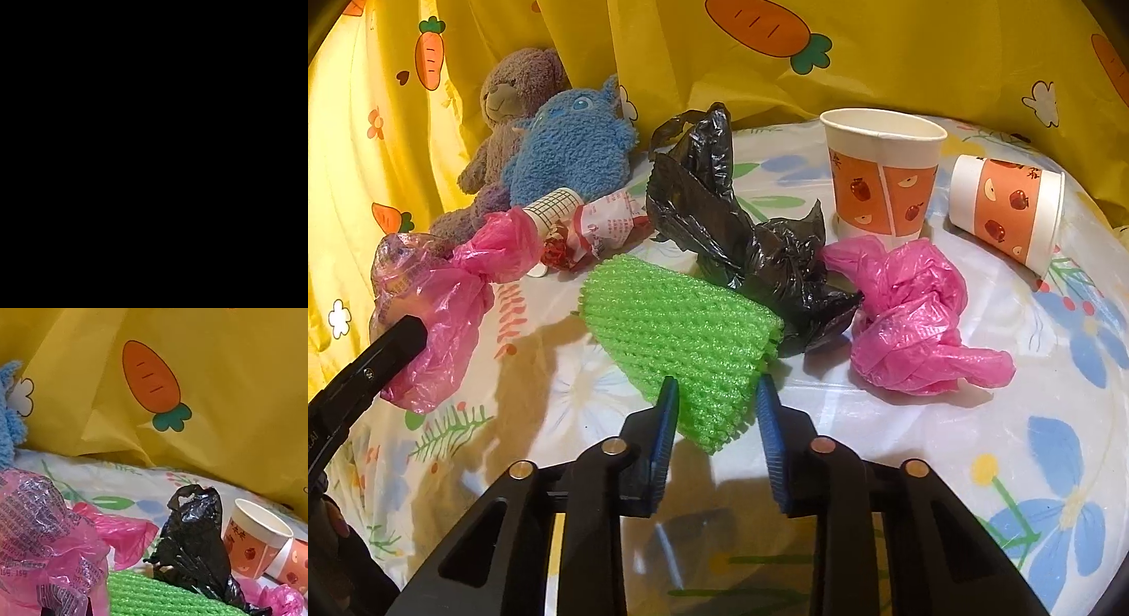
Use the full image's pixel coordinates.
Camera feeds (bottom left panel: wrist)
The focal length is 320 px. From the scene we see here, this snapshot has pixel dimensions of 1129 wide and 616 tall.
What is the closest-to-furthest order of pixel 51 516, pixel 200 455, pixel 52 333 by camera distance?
pixel 51 516 → pixel 52 333 → pixel 200 455

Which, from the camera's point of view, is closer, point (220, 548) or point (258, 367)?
point (220, 548)

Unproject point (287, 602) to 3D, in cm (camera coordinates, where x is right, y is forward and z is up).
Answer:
(12.3, 24.2, -11.0)

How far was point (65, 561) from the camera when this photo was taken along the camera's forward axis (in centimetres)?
10.0

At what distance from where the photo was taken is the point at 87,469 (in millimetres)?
449

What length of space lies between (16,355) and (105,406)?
0.505ft

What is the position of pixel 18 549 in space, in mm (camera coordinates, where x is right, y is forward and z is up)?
(-44, 94, -28)

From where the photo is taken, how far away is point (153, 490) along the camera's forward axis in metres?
0.458

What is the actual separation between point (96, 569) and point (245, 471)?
479mm

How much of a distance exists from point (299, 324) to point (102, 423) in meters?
0.347

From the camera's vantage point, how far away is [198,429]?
0.543 metres

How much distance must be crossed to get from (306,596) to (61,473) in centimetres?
35.5

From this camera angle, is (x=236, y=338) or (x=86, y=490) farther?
(x=236, y=338)

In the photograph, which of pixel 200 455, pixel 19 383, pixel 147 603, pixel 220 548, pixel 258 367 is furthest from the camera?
pixel 200 455

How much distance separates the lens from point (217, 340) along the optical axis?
0.489m

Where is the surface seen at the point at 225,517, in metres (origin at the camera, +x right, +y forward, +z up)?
(0.106, 0.456, -0.076)

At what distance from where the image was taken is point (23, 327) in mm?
417

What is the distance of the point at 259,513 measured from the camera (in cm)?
33.5

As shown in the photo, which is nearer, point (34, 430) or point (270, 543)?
point (270, 543)

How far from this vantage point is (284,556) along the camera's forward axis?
1.146 feet

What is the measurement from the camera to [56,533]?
10.1cm

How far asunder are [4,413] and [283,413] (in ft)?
1.343

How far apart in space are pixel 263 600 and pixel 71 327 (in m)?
0.363
